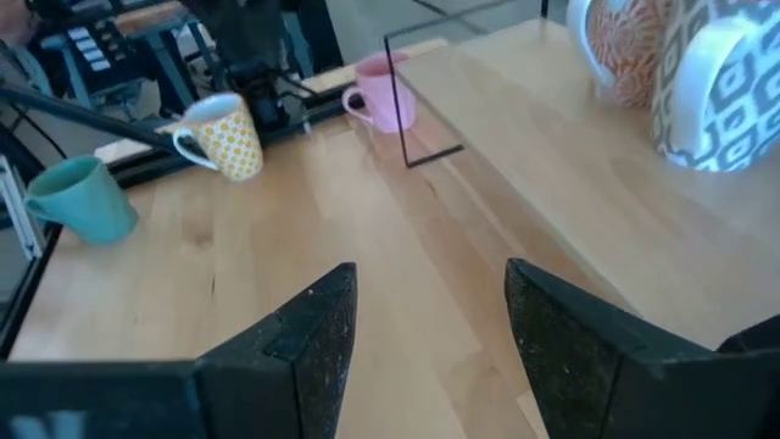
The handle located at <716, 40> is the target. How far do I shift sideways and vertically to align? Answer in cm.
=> 15.8 centimetres to the right, 7.1 centimetres up
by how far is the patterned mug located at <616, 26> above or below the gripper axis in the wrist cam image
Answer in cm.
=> 8.6 centimetres up
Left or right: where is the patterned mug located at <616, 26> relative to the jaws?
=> right
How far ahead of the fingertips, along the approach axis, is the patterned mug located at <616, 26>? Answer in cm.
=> about 21.8 centimetres
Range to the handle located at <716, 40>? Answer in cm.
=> about 20.3 centimetres
